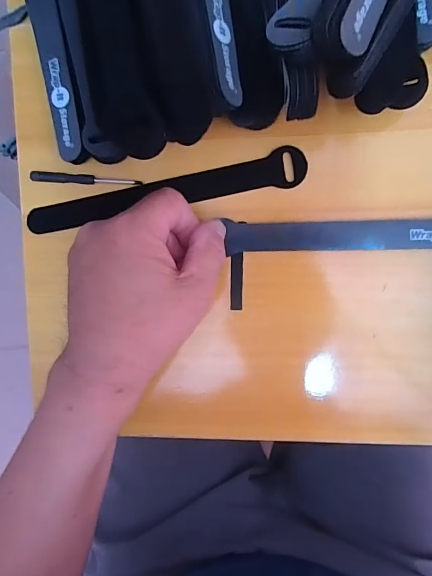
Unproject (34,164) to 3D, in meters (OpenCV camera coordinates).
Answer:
(-0.130, -0.088, 0.283)

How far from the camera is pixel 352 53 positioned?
18.3 cm

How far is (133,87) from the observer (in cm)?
21.5

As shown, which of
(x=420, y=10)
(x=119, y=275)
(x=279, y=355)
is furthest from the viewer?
(x=279, y=355)

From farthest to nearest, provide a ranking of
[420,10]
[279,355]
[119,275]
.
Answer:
1. [279,355]
2. [420,10]
3. [119,275]

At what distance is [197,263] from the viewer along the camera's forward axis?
237 mm

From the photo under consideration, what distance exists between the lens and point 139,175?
27.5 cm

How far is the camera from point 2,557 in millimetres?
226

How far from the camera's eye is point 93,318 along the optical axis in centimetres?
21.7

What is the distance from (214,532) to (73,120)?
37.8cm

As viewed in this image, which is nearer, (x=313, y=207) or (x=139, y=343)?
(x=139, y=343)

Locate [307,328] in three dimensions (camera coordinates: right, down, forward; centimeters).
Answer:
(14.3, 6.3, 62.2)

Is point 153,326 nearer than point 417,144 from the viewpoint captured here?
Yes

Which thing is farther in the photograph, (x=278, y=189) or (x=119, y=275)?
(x=278, y=189)

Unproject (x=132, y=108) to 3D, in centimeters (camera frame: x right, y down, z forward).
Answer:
(-4.5, -9.8, 21.7)

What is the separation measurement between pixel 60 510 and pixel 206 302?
14.5 centimetres

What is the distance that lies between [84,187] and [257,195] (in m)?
0.122

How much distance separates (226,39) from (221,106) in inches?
1.54

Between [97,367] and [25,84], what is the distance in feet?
0.699

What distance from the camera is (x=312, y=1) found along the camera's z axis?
0.629ft

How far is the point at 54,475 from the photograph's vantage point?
0.218 metres

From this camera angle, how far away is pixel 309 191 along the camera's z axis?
0.268 metres

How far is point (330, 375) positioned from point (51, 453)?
1.581ft
